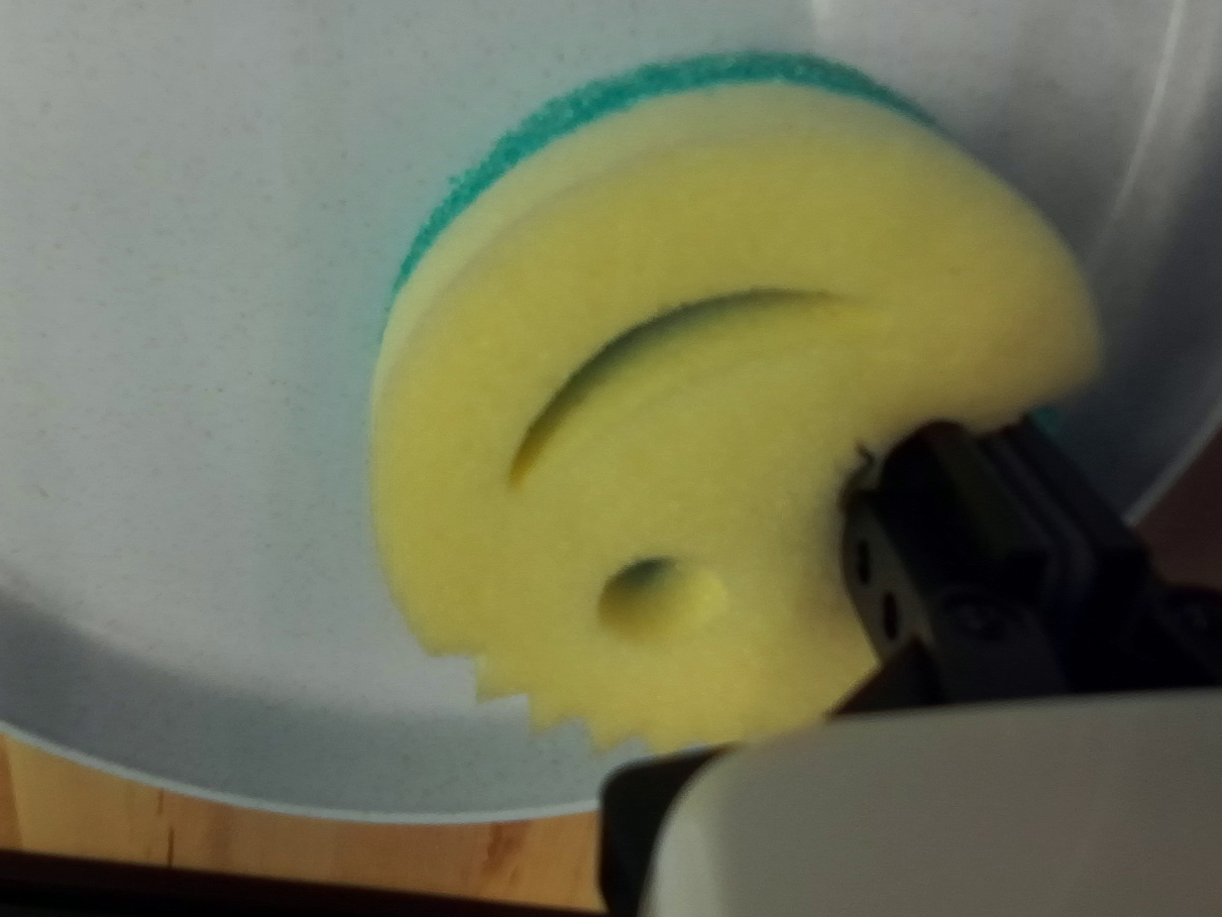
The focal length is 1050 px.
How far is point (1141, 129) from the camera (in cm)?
15.0
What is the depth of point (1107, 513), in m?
0.123
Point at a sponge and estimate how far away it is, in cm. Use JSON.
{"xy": [817, 210], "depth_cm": 12.6}
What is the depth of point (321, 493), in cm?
18.4
